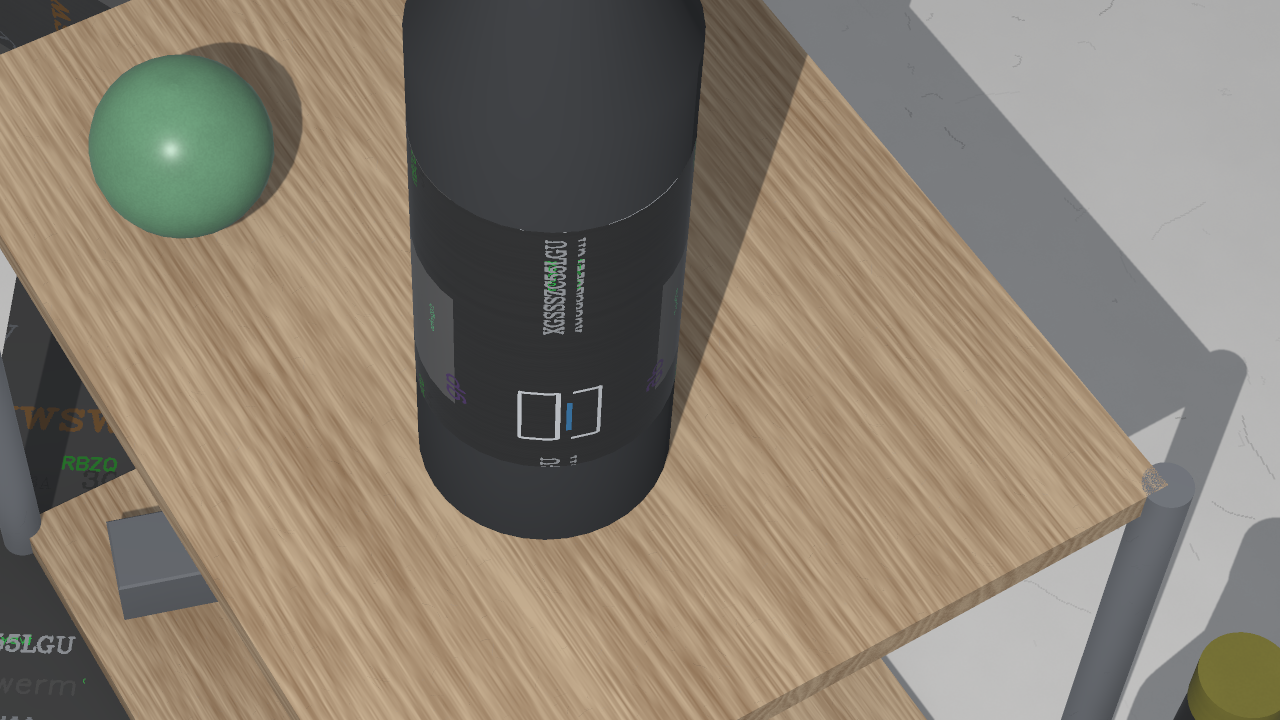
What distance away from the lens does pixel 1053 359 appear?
91.6cm

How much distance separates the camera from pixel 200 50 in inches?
38.32

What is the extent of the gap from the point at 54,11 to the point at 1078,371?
449 mm

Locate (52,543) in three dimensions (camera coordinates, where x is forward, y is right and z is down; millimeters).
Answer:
(1174, -233, 73)

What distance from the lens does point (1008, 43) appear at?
1358 mm

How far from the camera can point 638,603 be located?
0.861 meters

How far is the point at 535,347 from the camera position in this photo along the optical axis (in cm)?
79.1

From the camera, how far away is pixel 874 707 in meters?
1.147

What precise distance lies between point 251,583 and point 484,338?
120 millimetres

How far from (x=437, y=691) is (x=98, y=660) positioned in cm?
34.6

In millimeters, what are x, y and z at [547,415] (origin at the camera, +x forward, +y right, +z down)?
(817, -26, 15)

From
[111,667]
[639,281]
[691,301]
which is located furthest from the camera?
[111,667]

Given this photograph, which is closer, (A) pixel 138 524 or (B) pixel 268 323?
(B) pixel 268 323

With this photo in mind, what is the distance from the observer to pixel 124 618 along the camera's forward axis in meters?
1.154

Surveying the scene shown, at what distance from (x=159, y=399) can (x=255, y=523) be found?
0.054 meters

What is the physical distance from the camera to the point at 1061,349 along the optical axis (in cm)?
126.1

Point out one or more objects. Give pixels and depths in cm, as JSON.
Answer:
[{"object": "ball", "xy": [181, 146], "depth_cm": 88.6}]

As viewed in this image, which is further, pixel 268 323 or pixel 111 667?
pixel 111 667
